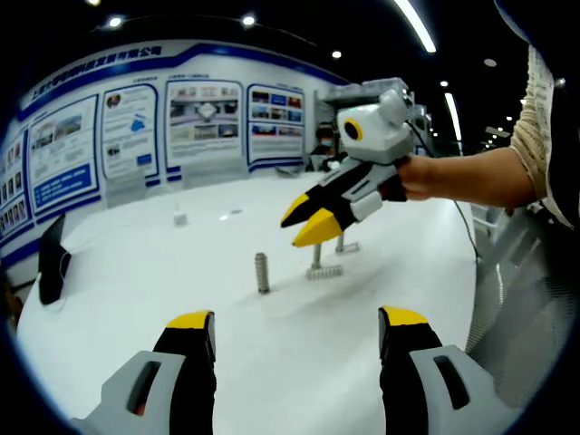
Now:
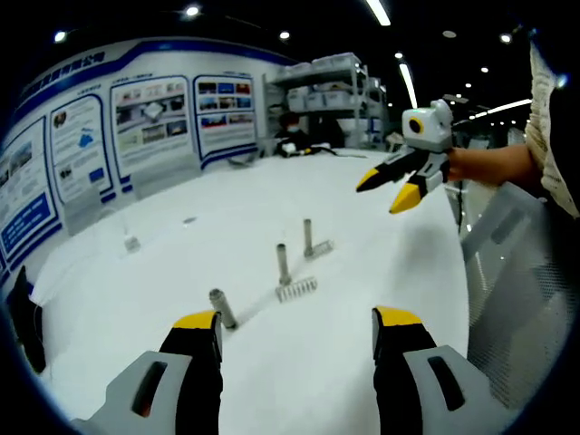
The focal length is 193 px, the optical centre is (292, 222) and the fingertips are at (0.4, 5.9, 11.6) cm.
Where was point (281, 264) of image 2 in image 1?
[315, 253]
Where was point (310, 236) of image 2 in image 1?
[342, 237]
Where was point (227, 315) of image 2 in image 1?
[263, 280]
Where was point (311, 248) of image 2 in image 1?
[342, 246]
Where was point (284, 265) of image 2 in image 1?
[317, 254]
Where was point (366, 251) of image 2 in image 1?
[388, 254]
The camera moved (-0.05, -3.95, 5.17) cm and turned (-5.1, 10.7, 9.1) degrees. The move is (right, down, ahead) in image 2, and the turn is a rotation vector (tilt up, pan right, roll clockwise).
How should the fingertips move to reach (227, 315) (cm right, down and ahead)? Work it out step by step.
Match in image 1: (263, 280)
Lens distortion: too large to triangulate
Depth by eye ≈ 17.2 cm
Right of the camera ≈ -6.7 cm
Down from the camera ≈ 9.6 cm
Offset = (right, down, depth) − fingertips = (-6.7, 9.6, 17.2) − (0.4, 5.9, 11.6) = (-7.1, 3.7, 5.6) cm
Between the fingers? no
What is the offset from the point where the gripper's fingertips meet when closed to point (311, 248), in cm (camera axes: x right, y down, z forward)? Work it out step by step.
Match in image 1: (342, 246)
Lens distortion: small
With the camera's turn undone = (342, 246) rotated by (5.1, -10.7, -9.1) degrees = (307, 223)
Disparity in y = 223 − 248 = -25 px
Pixels from centre = 223 − 222 = 1 px
Depth = (focal length × move down − pixels from centre × move ahead) ÷ disparity = (193 × (-3.95) − 1 × 5.17) ÷ (-25) = (-762.35 − 5.17) ÷ (-25) = -767.52 ÷ (-25) = 30.7 cm
Right of the camera ≈ 3.0 cm
Down from the camera ≈ 4.3 cm
Offset = (right, down, depth) − fingertips = (3.0, 4.3, 30.7) − (0.4, 5.9, 11.6) = (2.6, -1.6, 19.1) cm
Between the fingers? no
